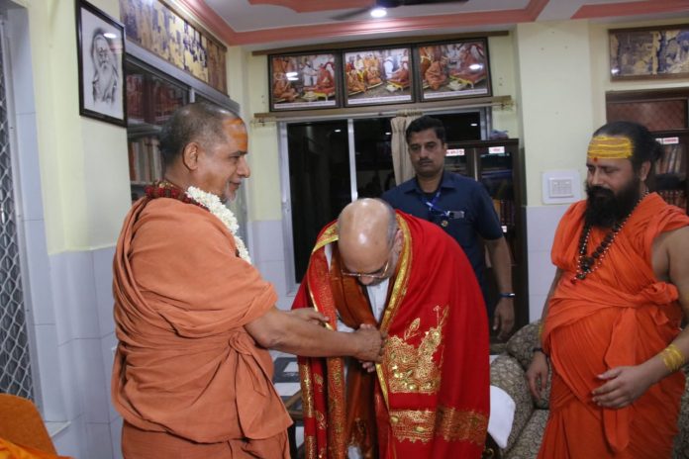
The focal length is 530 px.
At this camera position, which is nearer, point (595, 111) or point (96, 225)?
point (96, 225)

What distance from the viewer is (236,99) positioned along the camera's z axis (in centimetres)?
548

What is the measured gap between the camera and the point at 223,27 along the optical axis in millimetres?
5086

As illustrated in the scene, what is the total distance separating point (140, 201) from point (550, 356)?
55.2 inches

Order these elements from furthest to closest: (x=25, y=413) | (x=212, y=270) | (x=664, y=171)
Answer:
(x=664, y=171) > (x=25, y=413) > (x=212, y=270)

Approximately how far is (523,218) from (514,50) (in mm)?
1707

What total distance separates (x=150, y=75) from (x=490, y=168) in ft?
10.4

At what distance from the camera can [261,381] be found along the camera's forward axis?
152 cm

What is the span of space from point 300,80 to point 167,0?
5.72 ft

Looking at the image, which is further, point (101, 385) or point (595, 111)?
point (595, 111)

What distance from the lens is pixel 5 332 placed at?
2.50 metres

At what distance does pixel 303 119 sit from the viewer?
5.69 metres

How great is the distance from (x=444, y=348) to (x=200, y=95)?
3.82m

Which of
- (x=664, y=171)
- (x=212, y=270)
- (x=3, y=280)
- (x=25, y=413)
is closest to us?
(x=212, y=270)

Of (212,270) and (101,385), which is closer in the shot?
(212,270)

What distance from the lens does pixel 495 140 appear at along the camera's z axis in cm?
509

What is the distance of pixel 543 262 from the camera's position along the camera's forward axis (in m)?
5.31

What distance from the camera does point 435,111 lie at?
220 inches

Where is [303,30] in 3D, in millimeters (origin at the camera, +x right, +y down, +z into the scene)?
(-408, -1981, 5273)

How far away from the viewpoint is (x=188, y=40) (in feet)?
14.8

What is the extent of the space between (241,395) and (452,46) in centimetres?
486

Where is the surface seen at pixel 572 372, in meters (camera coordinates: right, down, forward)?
(0.72, 0.45, 1.67)

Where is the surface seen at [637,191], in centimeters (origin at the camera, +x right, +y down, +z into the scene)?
(92, -12, 167)
